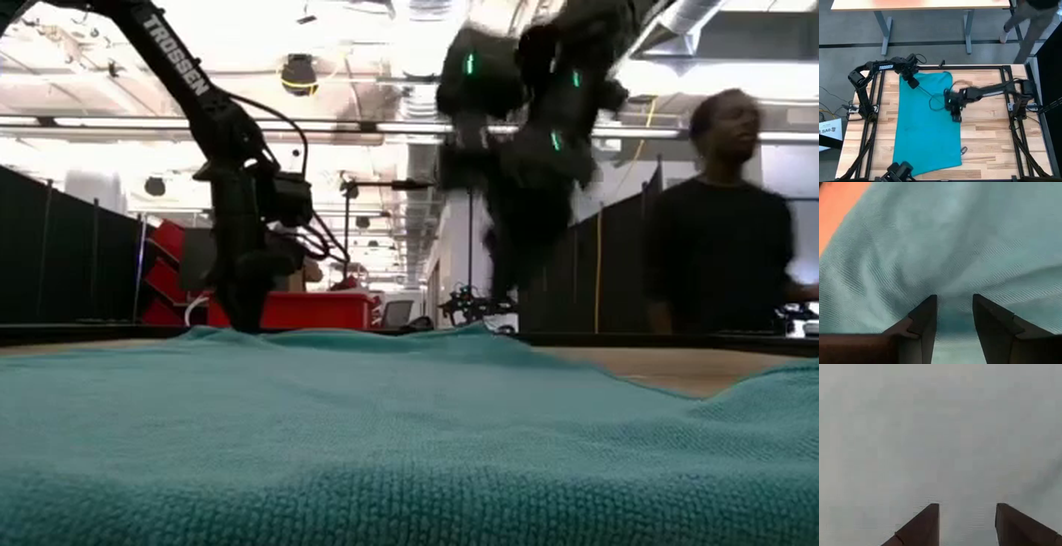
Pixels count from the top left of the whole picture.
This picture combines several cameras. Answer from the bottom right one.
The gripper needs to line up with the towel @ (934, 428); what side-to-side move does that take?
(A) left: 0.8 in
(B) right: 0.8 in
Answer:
(A)
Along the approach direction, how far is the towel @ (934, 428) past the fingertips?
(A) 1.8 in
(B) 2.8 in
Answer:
(B)
